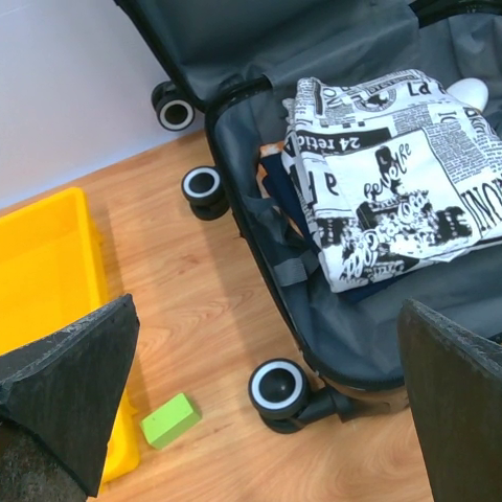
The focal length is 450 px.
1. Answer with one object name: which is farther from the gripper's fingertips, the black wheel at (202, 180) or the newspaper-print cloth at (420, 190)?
The black wheel
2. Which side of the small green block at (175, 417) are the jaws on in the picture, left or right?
Right
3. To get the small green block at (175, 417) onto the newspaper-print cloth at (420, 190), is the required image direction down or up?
Up
